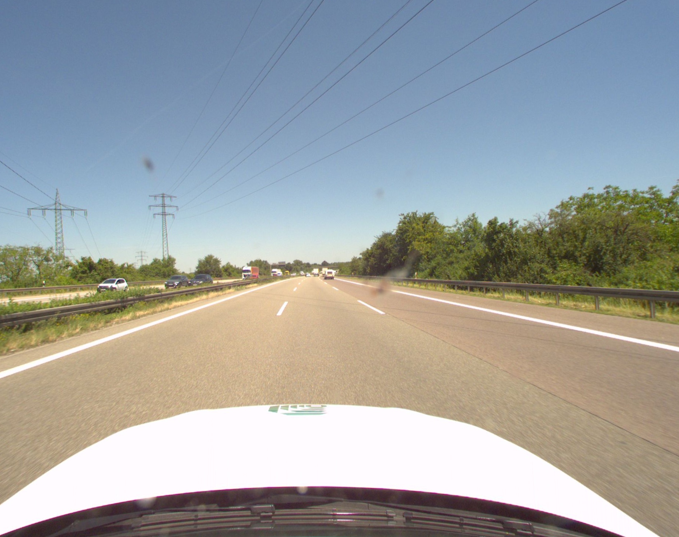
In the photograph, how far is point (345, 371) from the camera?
5.46 m

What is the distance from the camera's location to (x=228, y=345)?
283 inches

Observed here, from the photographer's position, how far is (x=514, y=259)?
2581 centimetres

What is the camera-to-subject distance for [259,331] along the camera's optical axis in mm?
8993

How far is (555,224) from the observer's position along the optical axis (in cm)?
2739

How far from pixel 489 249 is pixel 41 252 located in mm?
64311

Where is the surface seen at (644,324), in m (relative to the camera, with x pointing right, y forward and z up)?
(7.51, 10.04, -1.39)

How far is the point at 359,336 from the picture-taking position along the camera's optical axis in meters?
8.33

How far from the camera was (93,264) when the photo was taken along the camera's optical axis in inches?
1806

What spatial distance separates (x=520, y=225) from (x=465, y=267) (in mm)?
5158

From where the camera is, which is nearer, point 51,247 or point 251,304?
point 251,304

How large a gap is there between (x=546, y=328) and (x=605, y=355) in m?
2.86

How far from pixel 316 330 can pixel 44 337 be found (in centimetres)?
668

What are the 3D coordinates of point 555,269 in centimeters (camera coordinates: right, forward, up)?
(1200, 2205, -4)

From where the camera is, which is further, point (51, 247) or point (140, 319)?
point (51, 247)

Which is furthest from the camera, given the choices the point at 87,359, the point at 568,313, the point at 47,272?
the point at 47,272

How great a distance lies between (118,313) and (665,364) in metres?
14.2

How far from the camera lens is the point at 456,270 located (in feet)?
109

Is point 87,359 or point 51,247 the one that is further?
point 51,247

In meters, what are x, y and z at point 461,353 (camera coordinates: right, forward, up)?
(2.09, 6.68, -1.49)

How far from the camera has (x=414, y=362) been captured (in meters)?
5.99

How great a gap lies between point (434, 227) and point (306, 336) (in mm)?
42458

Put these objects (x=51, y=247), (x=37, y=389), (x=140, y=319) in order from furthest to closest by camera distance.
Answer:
(x=51, y=247), (x=140, y=319), (x=37, y=389)
